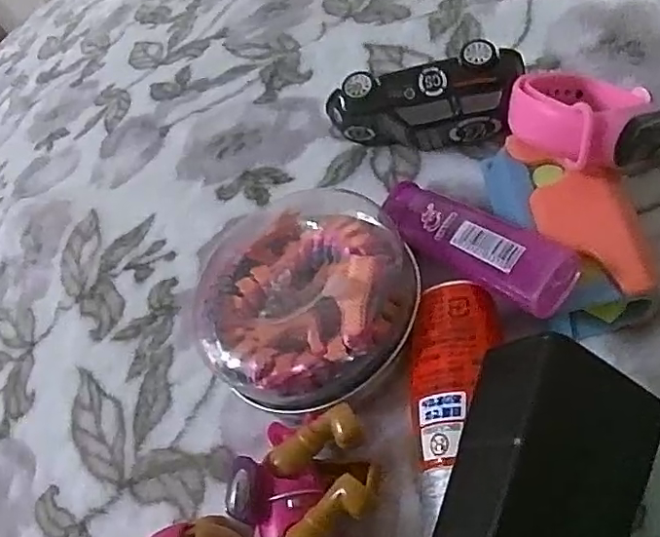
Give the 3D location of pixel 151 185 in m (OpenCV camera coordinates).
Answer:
(-0.088, -0.044, 0.285)

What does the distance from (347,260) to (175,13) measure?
12.98 inches

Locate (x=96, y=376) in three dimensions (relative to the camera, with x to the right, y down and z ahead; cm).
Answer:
(-9.6, 3.8, 23.0)

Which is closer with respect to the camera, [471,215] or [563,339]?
[563,339]

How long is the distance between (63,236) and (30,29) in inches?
18.36

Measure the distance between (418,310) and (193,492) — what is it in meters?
0.094

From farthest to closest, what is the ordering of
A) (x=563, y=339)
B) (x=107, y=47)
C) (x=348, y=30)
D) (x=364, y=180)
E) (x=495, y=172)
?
1. (x=107, y=47)
2. (x=348, y=30)
3. (x=364, y=180)
4. (x=495, y=172)
5. (x=563, y=339)

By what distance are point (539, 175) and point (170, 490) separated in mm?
156

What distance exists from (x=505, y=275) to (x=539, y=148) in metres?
0.048

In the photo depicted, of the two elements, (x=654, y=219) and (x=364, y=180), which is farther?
(x=364, y=180)

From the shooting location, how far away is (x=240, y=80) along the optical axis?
30.8 centimetres

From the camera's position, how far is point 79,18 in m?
0.528

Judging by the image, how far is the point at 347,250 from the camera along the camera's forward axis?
0.576 ft

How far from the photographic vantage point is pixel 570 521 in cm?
10.7

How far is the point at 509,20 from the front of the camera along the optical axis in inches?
9.99

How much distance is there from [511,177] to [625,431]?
91 mm

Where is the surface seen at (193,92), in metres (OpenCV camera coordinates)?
(-0.078, -0.101, 0.322)

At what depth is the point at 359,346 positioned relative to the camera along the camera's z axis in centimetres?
15.9

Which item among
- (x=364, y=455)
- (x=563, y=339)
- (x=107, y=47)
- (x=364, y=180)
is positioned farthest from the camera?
(x=107, y=47)

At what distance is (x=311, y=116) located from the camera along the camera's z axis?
26.5cm

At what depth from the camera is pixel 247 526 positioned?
15.0 cm

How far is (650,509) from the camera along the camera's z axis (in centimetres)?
12.7

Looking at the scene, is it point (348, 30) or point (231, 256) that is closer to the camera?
point (231, 256)
